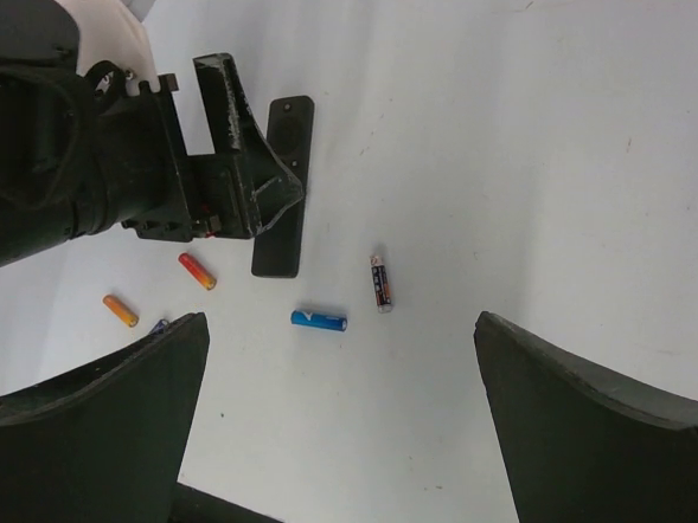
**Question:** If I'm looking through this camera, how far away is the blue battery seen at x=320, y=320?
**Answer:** Maybe 34.0 cm.

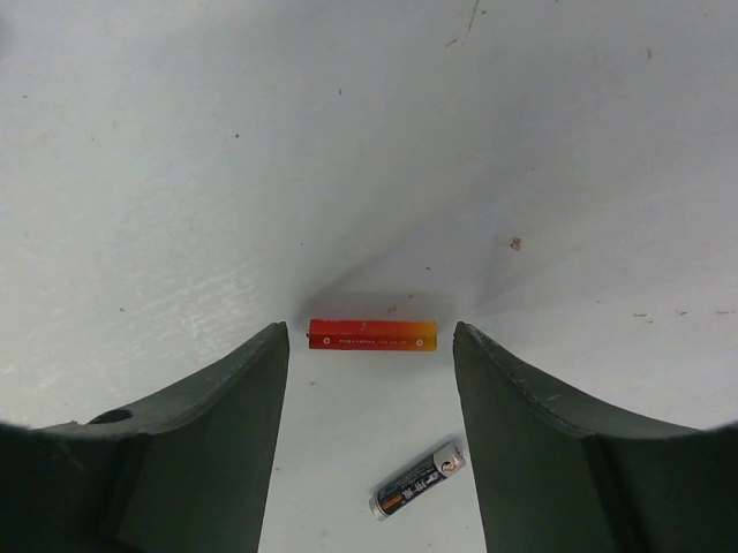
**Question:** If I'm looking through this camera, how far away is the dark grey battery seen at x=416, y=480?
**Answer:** Maybe 17.4 cm.

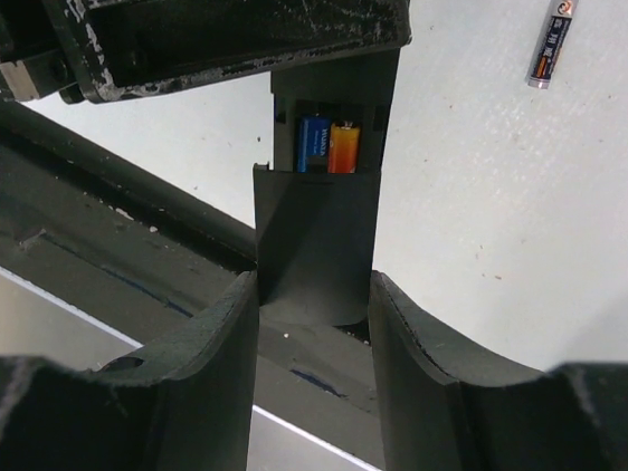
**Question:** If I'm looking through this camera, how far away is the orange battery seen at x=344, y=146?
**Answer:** Maybe 13.8 cm.

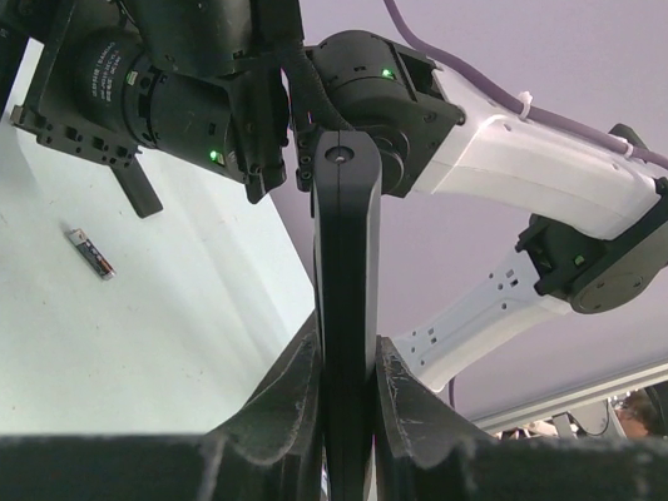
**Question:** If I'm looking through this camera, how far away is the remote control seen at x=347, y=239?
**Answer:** Maybe 8.8 cm.

